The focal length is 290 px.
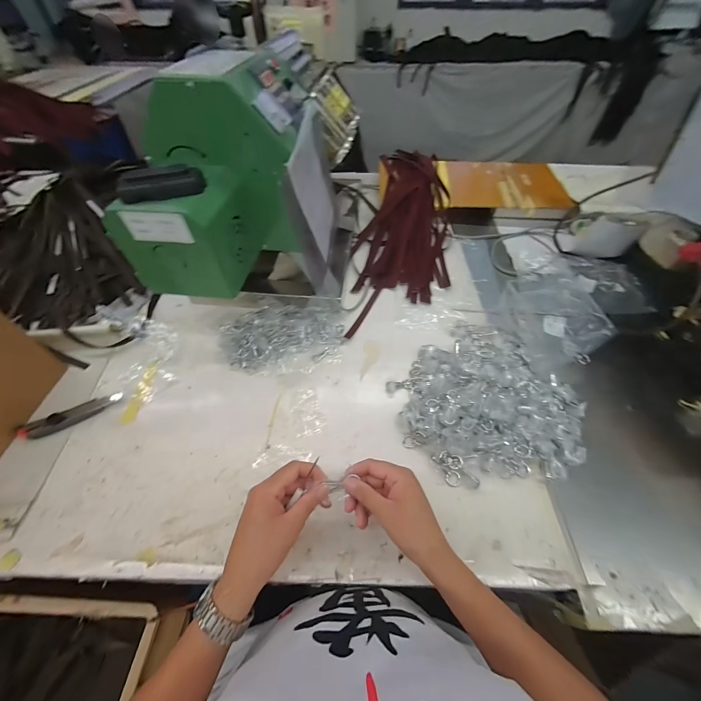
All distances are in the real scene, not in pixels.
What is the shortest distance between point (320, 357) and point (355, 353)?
0.07 meters

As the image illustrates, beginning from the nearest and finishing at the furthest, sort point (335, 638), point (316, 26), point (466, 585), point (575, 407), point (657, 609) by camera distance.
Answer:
point (335, 638) → point (466, 585) → point (657, 609) → point (575, 407) → point (316, 26)

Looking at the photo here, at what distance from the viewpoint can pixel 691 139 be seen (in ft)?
1.87

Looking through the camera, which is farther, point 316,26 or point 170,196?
point 316,26

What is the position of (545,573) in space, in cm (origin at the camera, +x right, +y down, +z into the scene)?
(26.2, 29.9, 39.5)

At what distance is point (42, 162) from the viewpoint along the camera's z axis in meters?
1.13

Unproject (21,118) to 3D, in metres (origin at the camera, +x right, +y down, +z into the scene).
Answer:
(-1.231, -0.871, 1.101)

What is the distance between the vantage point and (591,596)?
37.8 cm

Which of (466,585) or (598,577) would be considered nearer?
(466,585)

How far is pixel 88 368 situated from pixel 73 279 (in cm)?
26.2

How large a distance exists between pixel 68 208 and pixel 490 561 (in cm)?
116.0

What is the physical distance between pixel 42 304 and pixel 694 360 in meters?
1.40

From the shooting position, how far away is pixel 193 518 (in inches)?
17.20

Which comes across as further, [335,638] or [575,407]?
[575,407]

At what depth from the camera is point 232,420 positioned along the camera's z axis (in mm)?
528

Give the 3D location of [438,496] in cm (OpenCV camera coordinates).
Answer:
(13.6, 22.5, 45.3)

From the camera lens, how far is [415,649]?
278 mm

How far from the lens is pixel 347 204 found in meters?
0.85

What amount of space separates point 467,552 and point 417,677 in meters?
0.20

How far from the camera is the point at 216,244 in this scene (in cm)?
42.6

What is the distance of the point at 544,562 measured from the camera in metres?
0.40

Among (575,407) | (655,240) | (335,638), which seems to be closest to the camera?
(335,638)

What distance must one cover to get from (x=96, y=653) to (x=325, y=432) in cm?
96.5
